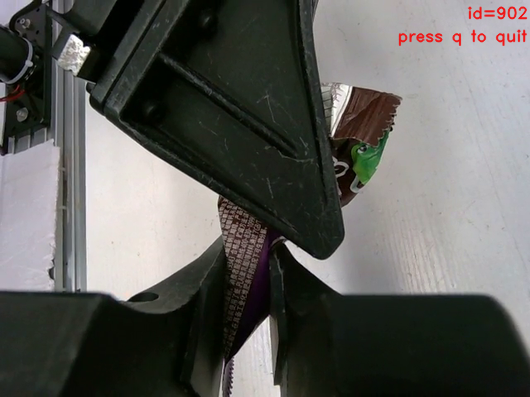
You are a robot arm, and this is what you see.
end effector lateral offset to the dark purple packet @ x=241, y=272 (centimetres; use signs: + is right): -0.2
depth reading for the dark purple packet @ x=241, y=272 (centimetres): 11.4
